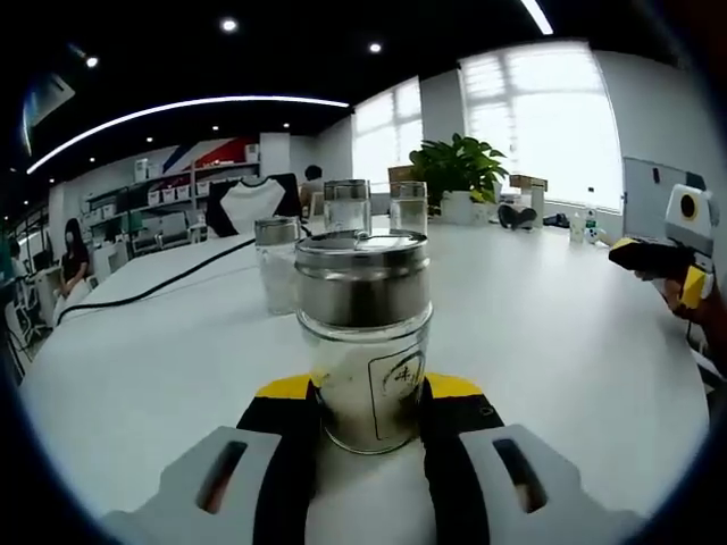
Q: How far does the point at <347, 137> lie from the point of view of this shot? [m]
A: 3.95
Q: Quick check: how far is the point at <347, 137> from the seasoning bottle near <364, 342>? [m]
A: 4.64
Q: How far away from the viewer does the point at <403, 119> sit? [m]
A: 2.85
